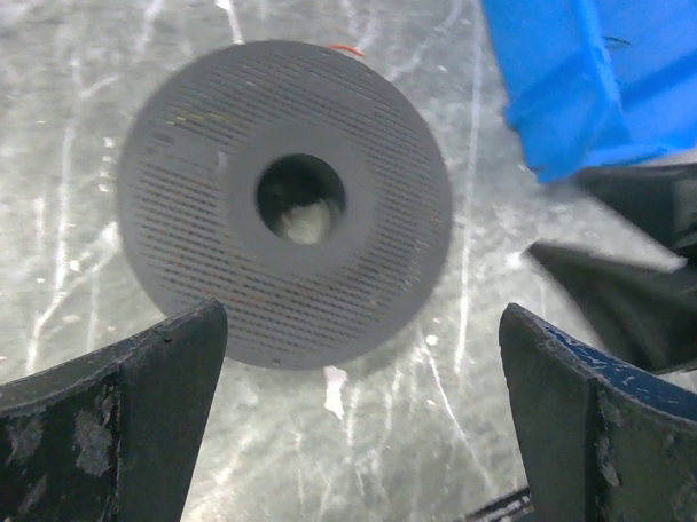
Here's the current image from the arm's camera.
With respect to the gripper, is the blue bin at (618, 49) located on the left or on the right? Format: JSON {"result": "right"}
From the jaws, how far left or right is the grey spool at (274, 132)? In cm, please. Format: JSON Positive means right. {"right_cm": -6.0}
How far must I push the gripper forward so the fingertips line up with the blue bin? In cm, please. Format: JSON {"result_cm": 34.9}
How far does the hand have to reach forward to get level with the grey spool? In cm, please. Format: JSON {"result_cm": 15.8}
